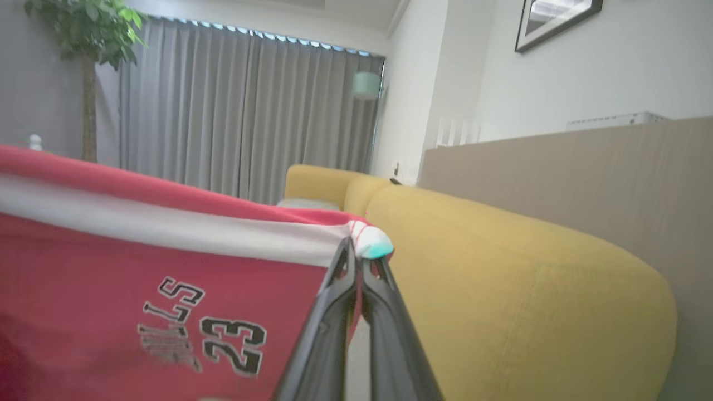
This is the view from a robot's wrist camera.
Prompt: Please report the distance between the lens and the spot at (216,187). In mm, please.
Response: 3214 mm.

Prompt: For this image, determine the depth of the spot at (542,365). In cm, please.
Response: 34.7 cm.

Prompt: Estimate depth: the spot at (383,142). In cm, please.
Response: 273.6 cm.

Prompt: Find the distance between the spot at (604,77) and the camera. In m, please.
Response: 0.828 m.

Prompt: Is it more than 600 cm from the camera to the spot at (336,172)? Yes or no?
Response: No.

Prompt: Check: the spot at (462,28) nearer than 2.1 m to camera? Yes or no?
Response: Yes.

